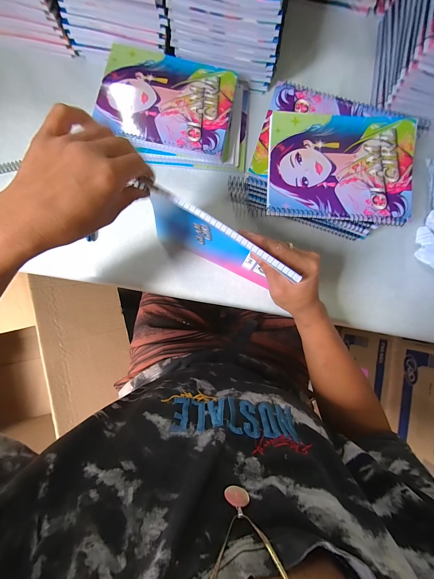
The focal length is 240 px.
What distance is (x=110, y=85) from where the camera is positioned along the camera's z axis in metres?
0.36

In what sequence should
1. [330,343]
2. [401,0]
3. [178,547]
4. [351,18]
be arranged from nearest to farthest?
1. [178,547]
2. [330,343]
3. [401,0]
4. [351,18]

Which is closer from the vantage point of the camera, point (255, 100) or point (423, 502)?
point (423, 502)

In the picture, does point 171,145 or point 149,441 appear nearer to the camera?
point 149,441

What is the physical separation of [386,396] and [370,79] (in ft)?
2.58

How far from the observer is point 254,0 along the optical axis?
0.996 ft

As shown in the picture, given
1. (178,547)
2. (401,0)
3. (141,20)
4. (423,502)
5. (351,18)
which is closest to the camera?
(178,547)

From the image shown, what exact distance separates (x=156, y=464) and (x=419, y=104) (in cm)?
59.3

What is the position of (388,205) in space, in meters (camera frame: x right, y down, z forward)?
(0.233, -0.114, 0.329)

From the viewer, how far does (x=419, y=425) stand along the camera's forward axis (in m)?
0.60

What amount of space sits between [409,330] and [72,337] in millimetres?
628

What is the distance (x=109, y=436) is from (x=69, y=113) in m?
0.28

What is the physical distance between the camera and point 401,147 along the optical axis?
0.33 metres

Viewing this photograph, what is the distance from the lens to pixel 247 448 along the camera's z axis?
220 mm

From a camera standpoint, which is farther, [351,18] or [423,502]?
[351,18]

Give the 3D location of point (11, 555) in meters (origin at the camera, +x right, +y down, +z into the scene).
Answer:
(-0.106, 0.137, 0.124)

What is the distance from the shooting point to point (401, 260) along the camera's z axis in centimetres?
40.1

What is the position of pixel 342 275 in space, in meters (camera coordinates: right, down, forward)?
(0.203, -0.023, 0.391)

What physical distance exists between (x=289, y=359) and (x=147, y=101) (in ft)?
1.65

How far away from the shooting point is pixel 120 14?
0.34m

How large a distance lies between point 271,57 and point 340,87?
5.59 inches

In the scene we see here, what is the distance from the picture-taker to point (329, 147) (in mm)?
334

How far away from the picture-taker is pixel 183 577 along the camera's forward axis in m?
0.12
